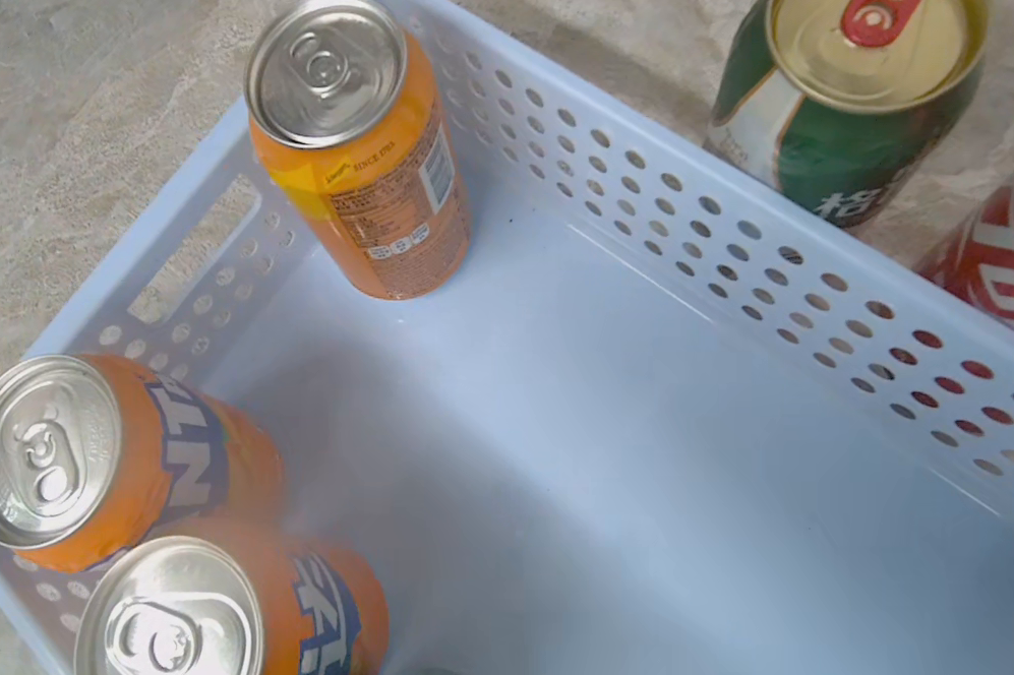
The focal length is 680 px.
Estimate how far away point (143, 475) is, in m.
0.205
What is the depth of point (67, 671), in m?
0.222
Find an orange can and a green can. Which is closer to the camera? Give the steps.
Orange can: pixel (347, 110), depth ≈ 21.7 cm
Green can: pixel (861, 42), depth ≈ 18.7 cm
Comparison: 18.7 < 21.7
Answer: green can
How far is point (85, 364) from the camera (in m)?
0.210
